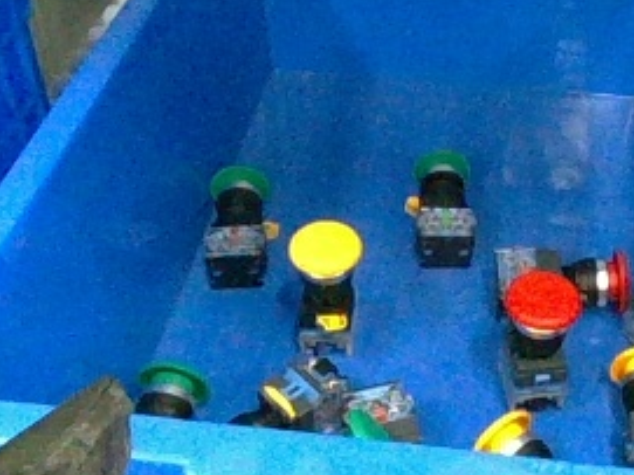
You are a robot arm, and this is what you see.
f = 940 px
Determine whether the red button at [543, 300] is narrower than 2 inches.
Yes.
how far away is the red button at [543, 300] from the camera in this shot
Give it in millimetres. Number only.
497
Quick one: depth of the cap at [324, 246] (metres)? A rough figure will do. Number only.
0.53
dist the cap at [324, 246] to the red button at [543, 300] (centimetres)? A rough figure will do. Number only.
13
